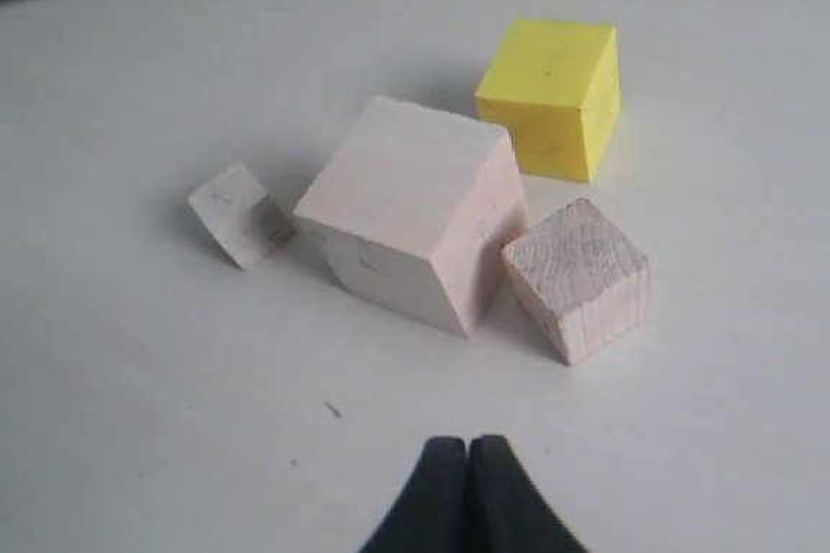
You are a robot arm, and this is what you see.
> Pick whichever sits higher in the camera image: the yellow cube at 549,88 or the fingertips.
the yellow cube at 549,88
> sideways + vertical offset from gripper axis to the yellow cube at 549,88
right: 49 mm, then up: 43 mm
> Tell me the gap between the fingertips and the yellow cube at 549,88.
approximately 290 mm
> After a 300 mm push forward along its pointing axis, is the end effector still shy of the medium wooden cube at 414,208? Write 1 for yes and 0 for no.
0
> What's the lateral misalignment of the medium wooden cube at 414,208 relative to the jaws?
left: 19 mm
